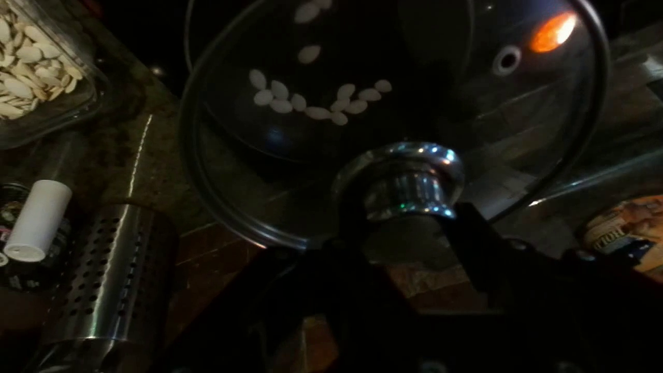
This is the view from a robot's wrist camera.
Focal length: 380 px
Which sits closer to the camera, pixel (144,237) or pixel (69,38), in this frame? pixel (69,38)
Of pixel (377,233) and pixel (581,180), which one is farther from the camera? pixel (581,180)
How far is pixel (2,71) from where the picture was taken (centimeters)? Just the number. 31.2
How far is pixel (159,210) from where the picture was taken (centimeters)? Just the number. 53.3
